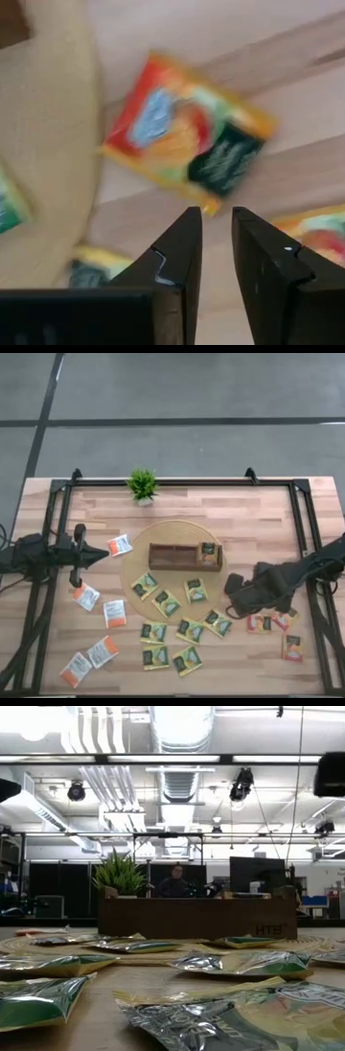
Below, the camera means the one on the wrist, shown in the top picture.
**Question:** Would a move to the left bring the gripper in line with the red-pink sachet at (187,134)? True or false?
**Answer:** True

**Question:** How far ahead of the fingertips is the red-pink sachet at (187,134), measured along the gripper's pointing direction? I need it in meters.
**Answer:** 0.069 meters forward.

